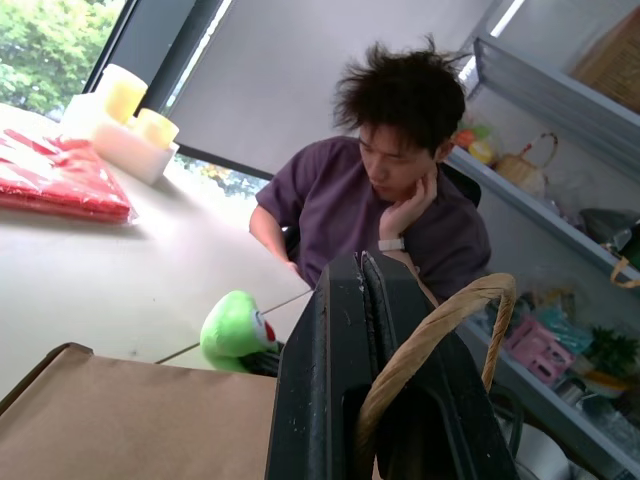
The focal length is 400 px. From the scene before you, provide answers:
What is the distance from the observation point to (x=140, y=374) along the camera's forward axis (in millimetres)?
256

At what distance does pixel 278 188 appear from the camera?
98.9 cm

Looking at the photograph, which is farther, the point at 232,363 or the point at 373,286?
the point at 232,363

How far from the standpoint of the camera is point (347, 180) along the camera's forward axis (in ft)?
2.93

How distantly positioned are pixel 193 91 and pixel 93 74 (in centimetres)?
24.2

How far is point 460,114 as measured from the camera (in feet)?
2.32

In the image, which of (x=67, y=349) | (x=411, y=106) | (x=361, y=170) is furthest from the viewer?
(x=361, y=170)

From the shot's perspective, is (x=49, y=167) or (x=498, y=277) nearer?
(x=498, y=277)

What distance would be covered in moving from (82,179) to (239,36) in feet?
2.15

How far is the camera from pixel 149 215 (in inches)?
20.78

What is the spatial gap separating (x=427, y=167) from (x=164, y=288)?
54.2 centimetres

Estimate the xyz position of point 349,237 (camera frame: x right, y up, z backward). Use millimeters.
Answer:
(66, 6, -895)

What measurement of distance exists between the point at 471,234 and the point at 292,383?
82.2 centimetres

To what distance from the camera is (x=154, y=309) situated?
377 mm

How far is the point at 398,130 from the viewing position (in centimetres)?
71.3

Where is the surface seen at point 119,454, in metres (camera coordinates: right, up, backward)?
(-0.103, -0.110, -0.198)

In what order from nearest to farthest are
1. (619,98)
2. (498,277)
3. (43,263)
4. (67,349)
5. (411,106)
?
(498,277) < (67,349) < (43,263) < (411,106) < (619,98)

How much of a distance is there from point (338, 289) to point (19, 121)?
1.726 ft

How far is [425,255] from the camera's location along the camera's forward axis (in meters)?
0.82

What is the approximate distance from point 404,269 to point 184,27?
96.3 cm

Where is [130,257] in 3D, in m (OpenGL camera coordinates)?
(-0.204, -0.019, -0.421)

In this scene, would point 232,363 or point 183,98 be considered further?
point 183,98

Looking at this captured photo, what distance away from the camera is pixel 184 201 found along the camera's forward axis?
641 millimetres
